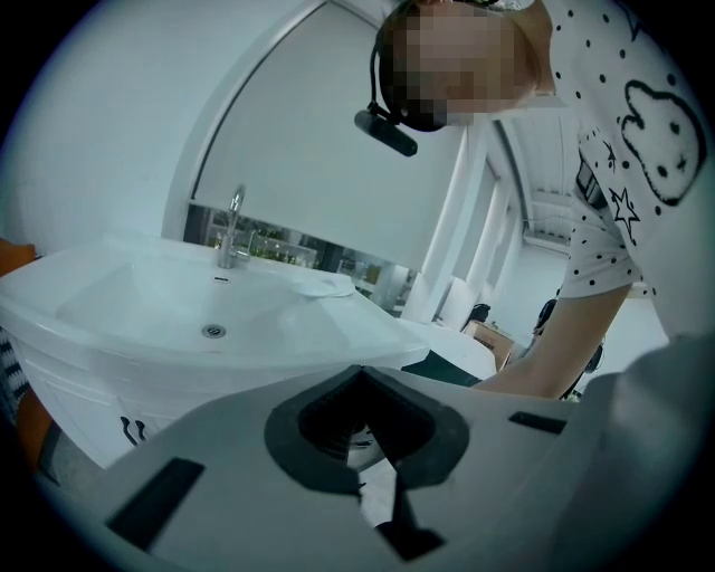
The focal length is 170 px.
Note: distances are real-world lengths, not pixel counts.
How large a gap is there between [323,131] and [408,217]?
0.734 m

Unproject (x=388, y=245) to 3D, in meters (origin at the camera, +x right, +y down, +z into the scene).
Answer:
(0.180, -0.249, 1.083)

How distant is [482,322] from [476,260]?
31.88 inches

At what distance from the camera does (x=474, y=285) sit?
1872 millimetres

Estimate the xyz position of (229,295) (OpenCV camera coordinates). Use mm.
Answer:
(-390, 37, 429)

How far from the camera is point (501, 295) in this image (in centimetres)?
273.3

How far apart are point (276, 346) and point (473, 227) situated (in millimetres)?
2107

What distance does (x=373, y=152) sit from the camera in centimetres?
80.0

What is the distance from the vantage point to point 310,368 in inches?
9.00

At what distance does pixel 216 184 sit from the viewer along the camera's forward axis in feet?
1.647

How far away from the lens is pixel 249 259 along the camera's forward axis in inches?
19.13

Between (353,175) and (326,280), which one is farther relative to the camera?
(353,175)

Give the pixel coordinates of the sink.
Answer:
(158, 296)

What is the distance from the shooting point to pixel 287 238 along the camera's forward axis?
1.017 metres

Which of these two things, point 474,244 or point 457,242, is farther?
point 474,244

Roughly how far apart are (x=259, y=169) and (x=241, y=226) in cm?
42.8

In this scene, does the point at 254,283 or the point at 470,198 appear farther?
the point at 470,198

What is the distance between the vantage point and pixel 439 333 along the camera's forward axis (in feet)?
4.210
